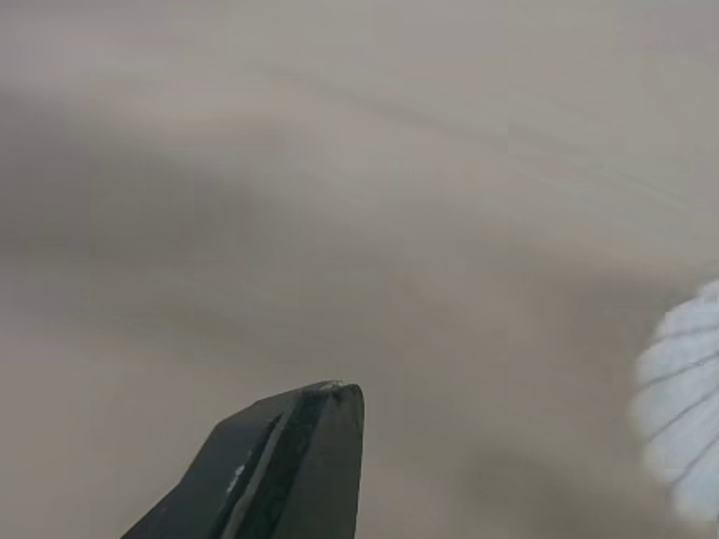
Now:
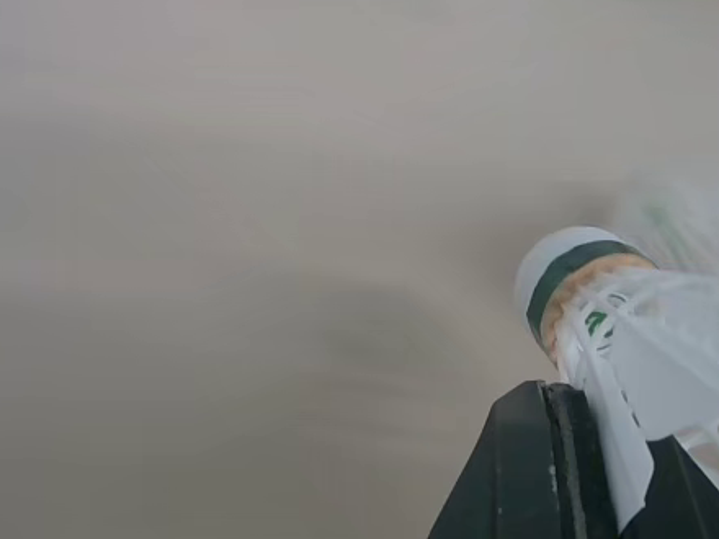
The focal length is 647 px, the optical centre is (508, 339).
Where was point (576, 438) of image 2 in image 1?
on the gripper
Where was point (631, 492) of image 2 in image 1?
moved
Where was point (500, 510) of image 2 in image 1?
on the gripper
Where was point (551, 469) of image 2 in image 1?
on the gripper
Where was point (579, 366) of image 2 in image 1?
moved
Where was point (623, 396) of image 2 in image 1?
moved
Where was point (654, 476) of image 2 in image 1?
on the gripper
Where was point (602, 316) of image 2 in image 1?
moved
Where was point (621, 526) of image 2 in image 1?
on the gripper
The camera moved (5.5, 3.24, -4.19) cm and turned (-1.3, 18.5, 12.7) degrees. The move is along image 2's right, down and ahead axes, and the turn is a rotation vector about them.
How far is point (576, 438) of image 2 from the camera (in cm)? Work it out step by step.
Same point in image 1: it moves with the camera, so can't triangulate
Depth by eye: about 7.4 cm
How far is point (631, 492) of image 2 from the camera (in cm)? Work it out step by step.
Same point in image 1: it moved, so can't triangulate
Depth by eye: about 6.6 cm
